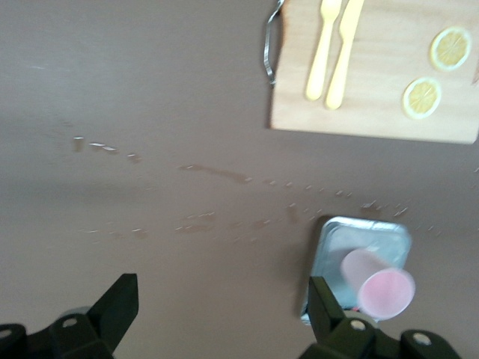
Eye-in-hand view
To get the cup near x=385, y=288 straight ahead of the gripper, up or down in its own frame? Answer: down
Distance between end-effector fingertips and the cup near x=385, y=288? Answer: 12.0 inches
